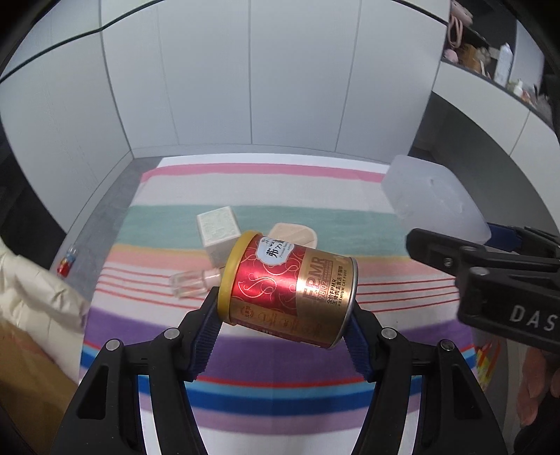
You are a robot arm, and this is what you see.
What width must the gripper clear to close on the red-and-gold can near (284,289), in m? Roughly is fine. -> Something like 0.06 m.
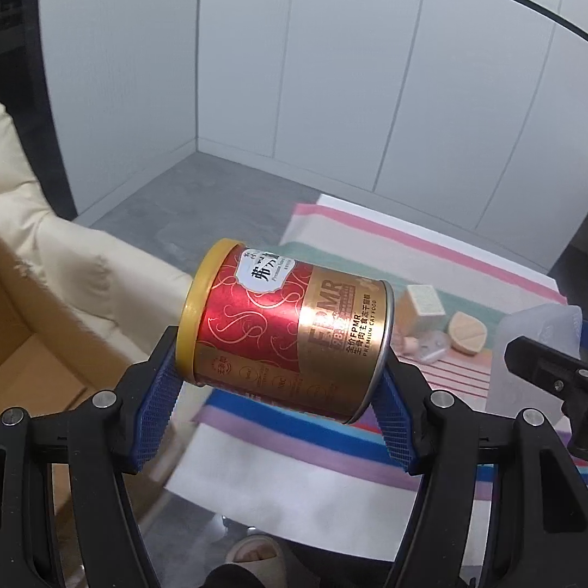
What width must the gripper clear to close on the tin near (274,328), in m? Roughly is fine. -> Something like 0.06 m.
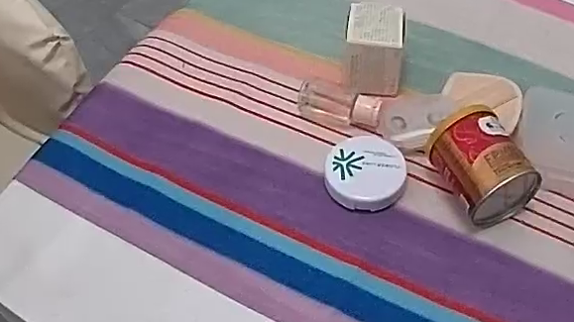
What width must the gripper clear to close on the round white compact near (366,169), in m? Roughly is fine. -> Something like 0.06 m.
